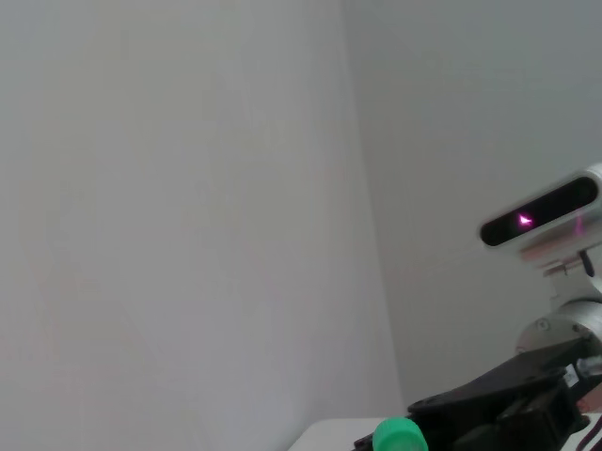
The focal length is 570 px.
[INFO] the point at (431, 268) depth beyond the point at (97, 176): 46 centimetres.
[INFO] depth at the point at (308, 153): 86 centimetres.
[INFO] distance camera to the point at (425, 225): 96 centimetres.
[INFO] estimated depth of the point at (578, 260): 24 centimetres.
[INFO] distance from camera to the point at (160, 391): 54 centimetres.
